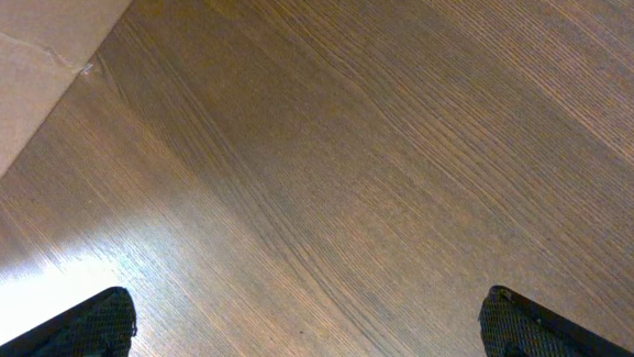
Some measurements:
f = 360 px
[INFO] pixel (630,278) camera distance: 30 cm.
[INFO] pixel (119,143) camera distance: 40 cm.
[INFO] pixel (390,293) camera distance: 34 cm.
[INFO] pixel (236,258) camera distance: 37 cm.
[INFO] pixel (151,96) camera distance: 39 cm.
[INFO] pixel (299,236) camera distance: 35 cm.
